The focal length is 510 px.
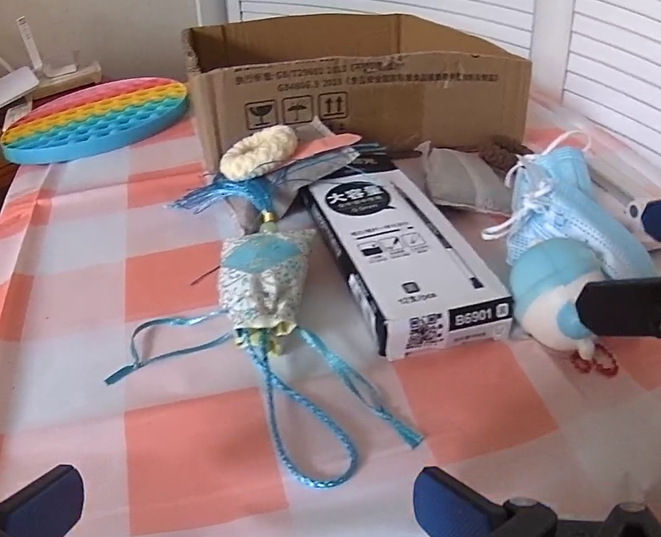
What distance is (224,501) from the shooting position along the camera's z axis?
15.7 cm

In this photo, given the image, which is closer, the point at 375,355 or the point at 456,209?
the point at 375,355

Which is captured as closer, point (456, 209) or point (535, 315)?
point (535, 315)

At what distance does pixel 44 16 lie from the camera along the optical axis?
0.801 meters

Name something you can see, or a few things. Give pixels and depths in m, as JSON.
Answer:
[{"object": "checked tablecloth", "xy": [188, 438], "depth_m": 0.178}]

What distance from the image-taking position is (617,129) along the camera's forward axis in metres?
0.523

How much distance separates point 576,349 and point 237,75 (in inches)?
9.71

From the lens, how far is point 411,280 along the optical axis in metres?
0.226

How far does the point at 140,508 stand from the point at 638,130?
0.608 metres

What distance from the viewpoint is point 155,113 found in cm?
43.2

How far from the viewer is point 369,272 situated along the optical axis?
231mm

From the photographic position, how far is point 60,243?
28.5 cm

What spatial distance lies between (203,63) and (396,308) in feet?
1.378

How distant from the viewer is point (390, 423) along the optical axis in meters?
0.187

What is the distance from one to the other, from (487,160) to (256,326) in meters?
0.245

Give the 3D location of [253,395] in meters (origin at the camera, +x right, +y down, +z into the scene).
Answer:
(-0.031, 0.050, 0.196)

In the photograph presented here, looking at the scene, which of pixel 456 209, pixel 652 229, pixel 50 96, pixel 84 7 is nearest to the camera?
pixel 652 229

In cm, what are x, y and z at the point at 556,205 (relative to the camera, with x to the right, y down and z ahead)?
(11.2, -3.4, 23.3)
